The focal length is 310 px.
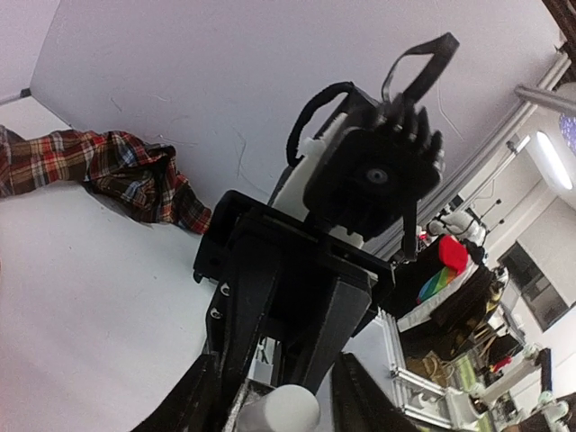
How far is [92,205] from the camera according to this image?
532 mm

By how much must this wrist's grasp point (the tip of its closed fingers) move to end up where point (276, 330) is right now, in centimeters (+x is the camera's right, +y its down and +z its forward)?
(-0.2, 1.4, 6.6)

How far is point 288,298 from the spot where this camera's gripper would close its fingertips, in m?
0.06

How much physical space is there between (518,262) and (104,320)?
5211mm

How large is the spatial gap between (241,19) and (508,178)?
171.62 inches

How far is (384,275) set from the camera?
6.13 inches

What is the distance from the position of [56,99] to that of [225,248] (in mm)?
803

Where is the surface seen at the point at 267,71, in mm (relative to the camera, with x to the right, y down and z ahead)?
(-25, -283, 582)

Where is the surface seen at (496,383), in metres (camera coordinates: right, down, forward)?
(0.663, 0.531, 0.671)

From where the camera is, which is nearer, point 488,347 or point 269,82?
point 269,82

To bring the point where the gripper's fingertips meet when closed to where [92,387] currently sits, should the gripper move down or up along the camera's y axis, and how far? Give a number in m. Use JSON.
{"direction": "down", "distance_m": 0.186}

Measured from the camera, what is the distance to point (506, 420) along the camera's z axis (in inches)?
86.91

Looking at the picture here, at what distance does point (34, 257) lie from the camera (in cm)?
37.5

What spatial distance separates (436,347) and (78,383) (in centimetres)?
157.9

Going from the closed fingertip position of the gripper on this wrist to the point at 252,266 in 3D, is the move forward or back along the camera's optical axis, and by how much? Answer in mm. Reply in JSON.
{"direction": "forward", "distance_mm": 32}

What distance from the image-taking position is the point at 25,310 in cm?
31.3

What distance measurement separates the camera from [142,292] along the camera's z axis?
482 mm

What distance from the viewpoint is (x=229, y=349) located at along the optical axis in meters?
0.10

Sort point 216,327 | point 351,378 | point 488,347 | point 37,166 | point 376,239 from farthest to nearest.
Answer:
point 488,347
point 376,239
point 37,166
point 216,327
point 351,378

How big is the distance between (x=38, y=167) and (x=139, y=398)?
41.3 centimetres

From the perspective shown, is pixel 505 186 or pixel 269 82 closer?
pixel 269 82

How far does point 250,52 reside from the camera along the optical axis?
565 mm

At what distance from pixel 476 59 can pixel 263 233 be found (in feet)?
2.17

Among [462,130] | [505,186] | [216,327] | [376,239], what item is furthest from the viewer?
[505,186]

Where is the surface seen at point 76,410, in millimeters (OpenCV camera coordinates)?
(-258, 255, 272)

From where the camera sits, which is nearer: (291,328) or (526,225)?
(291,328)

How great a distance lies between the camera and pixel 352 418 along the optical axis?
0.07m
